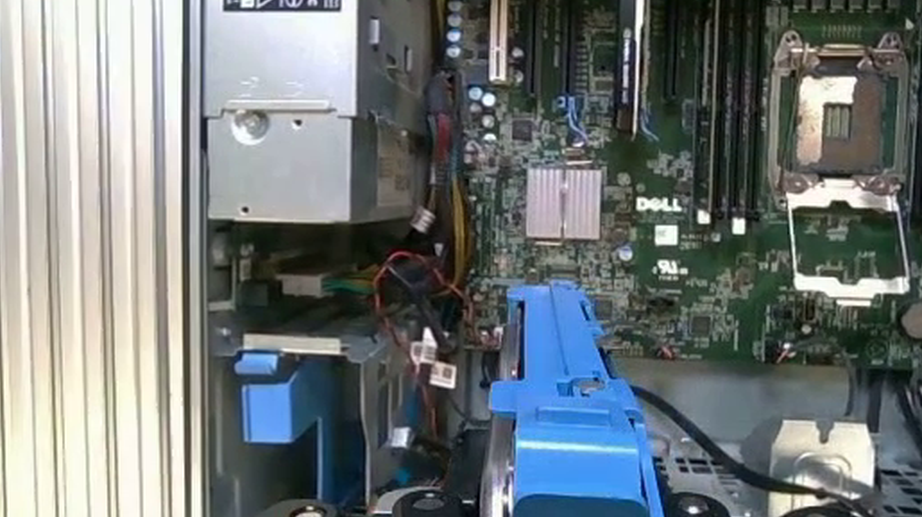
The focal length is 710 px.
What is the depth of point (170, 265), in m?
0.485
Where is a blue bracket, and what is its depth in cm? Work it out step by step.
Position in the image: (582, 467)
Edges: (514, 468), (653, 457)
Size in the image = √((653 − 514)² + (468 − 457)²) = 139 px
True size ≈ 2.1 cm
Distance = focal length × true size / size in the image = 710 × 2.1 / 139 = 10.7 cm
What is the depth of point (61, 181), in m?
0.489
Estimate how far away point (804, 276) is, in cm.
39.1
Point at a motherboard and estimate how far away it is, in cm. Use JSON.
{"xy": [729, 65], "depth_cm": 41.6}
